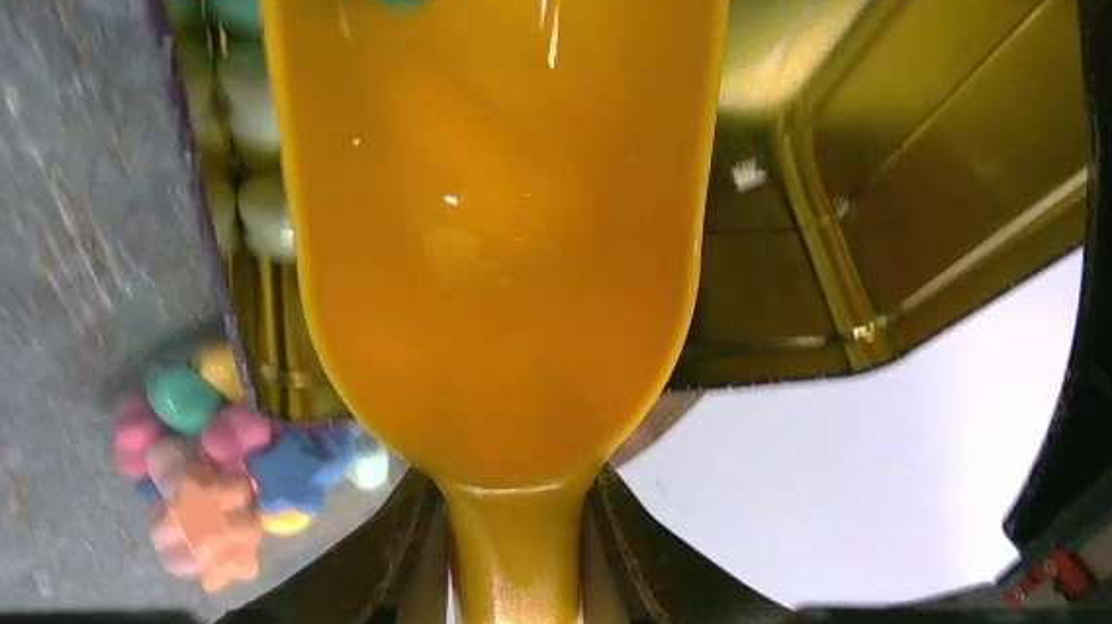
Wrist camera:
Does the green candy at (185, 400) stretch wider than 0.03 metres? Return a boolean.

false

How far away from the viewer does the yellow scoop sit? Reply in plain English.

0.104 metres or so.

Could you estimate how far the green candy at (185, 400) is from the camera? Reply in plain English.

About 0.203 metres from the camera.

